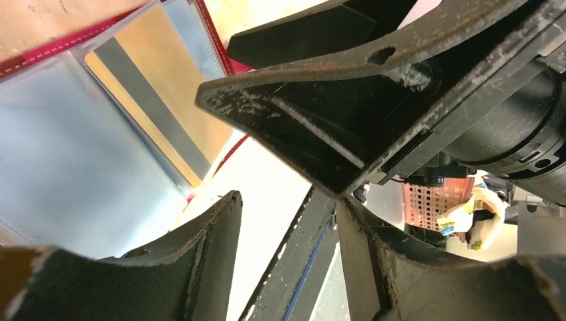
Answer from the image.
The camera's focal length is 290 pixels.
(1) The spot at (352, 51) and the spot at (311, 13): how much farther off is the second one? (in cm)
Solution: Around 4.6 cm, I think.
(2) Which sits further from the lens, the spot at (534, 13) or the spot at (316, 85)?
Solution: The spot at (316, 85) is the farther one.
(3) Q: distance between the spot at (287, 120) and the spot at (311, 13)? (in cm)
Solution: About 6.6 cm.
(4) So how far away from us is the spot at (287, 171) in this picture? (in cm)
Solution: Somewhere near 29.0 cm.
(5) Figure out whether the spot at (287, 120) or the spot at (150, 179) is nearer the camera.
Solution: The spot at (287, 120).
